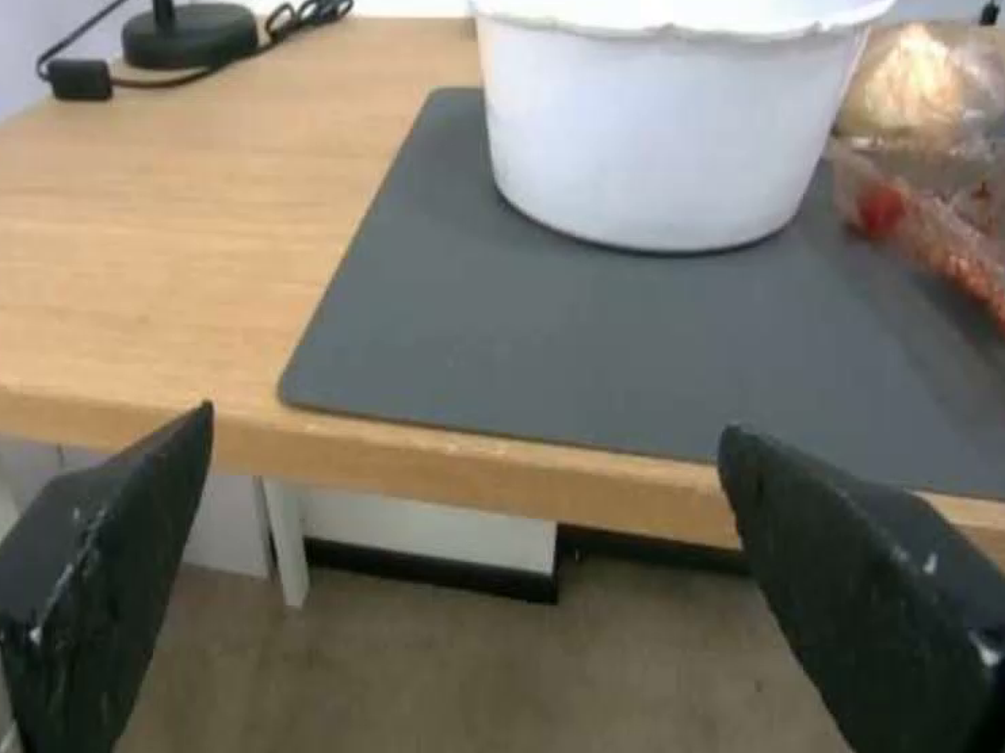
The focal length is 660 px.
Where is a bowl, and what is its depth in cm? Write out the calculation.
Position in the image: (672, 118)
Opposite edges: (485, 104), (840, 104)
Size in the image = 840 - 485 = 355 px
Real size ≈ 18.2 cm
Distance from the camera = focal length * real size / size in the image = 660 * 18.2 / 355 = 33.8 cm
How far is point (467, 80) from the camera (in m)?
0.601
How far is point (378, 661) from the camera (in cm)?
117.3
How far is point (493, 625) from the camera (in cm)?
120.7
